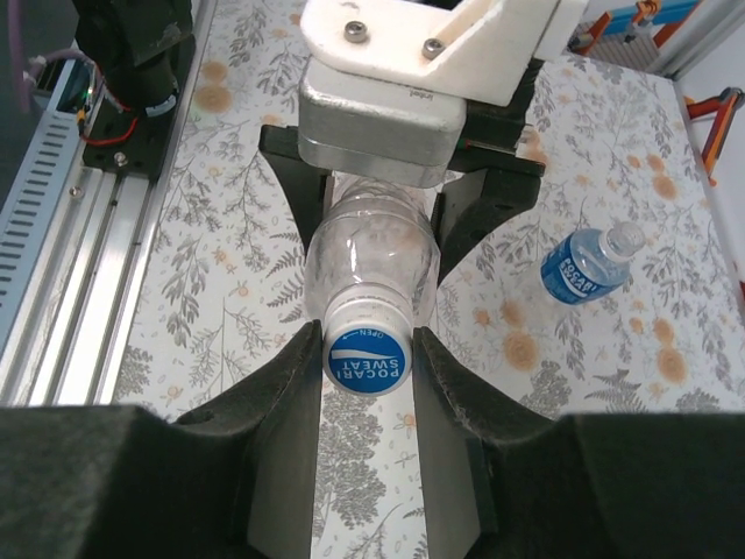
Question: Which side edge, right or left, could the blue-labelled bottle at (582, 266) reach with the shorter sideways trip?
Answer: right

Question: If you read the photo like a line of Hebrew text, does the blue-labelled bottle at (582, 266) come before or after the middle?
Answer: before

